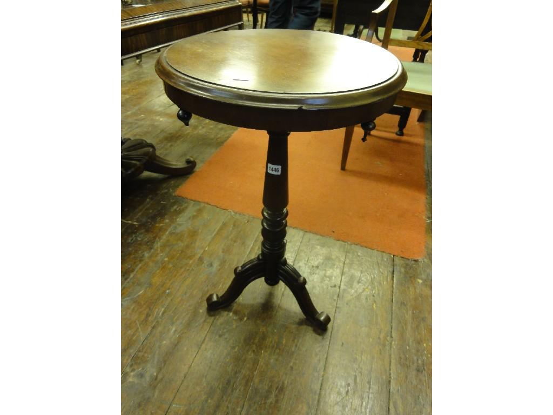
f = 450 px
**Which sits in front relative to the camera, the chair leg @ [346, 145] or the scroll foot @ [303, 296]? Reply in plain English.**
The scroll foot, it seems.

